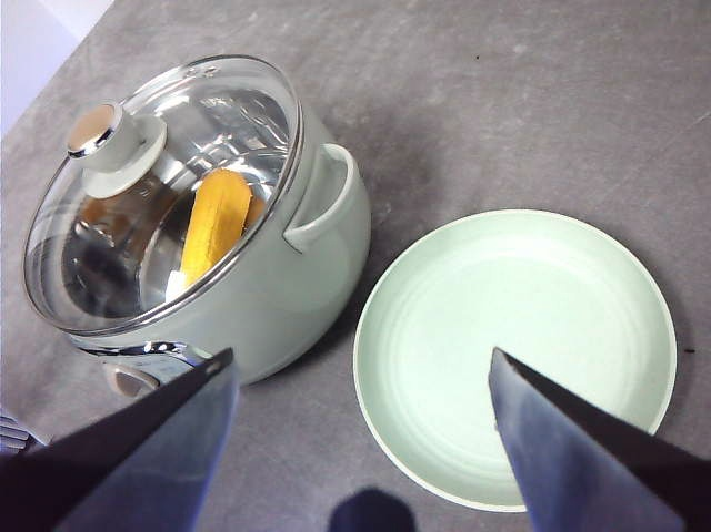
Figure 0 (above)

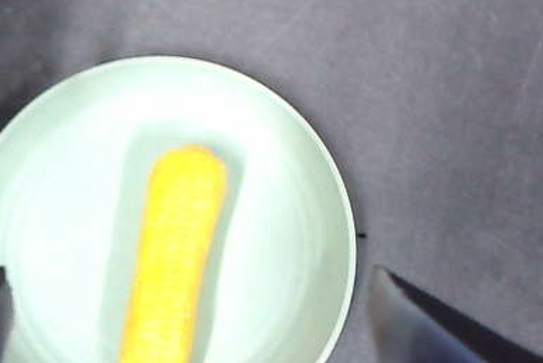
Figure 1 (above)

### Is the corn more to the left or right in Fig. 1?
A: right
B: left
B

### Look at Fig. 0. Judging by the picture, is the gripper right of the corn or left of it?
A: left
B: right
B

